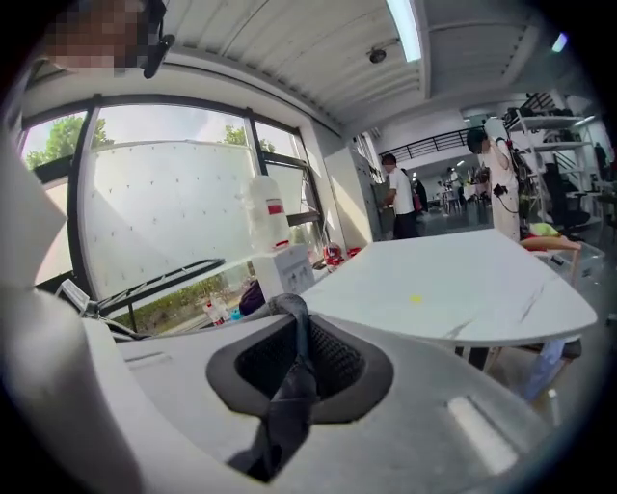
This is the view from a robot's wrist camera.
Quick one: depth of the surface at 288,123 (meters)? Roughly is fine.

1.84 meters.

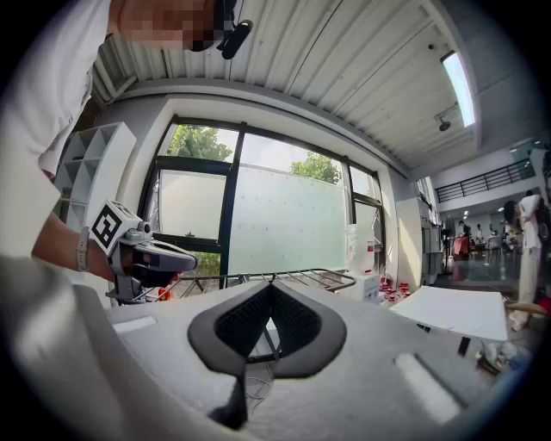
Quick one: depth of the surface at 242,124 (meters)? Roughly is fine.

1.35 meters.

